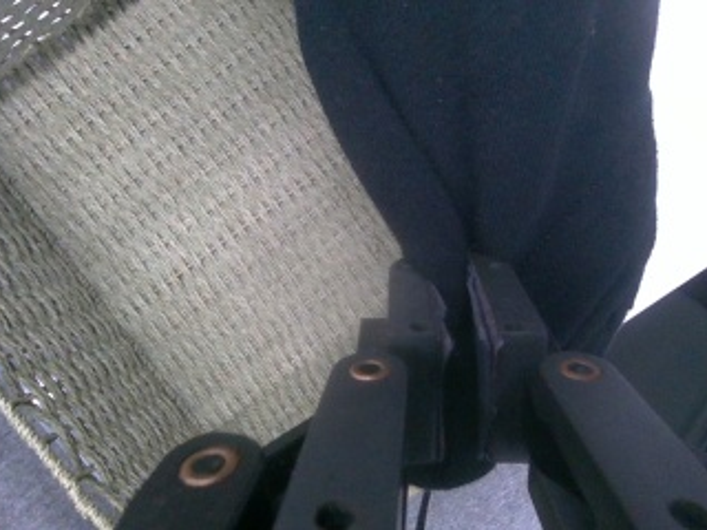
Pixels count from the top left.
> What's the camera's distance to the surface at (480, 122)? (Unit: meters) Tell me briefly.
The camera is separated from the surface at (480, 122) by 0.133m.
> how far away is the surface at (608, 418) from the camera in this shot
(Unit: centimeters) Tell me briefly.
From where the picture was taken, the surface at (608, 418) is about 5.9cm away.
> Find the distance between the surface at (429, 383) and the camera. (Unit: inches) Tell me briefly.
Relative to the camera, the surface at (429, 383) sits at a depth of 3.2in.
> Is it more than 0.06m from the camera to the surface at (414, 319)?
Yes
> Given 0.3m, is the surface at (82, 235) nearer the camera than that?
No
